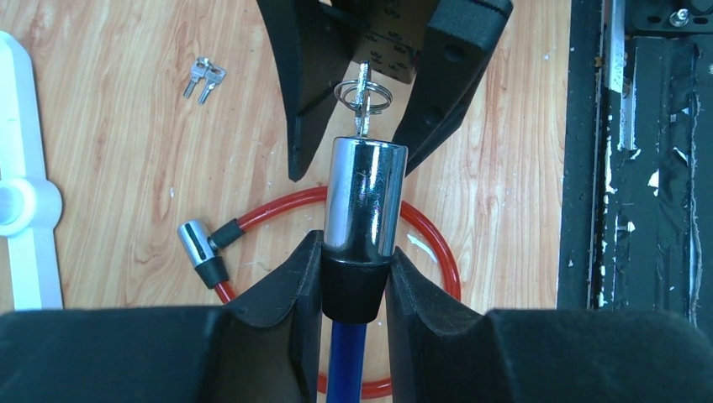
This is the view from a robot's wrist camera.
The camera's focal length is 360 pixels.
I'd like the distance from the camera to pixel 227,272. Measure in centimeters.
It's roughly 32.6 cm from the lens.

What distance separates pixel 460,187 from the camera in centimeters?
I'd estimate 31.2 cm.

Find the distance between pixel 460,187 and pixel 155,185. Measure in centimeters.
About 28.6 cm apart.

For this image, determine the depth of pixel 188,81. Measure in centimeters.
Looks like 36.1 cm.

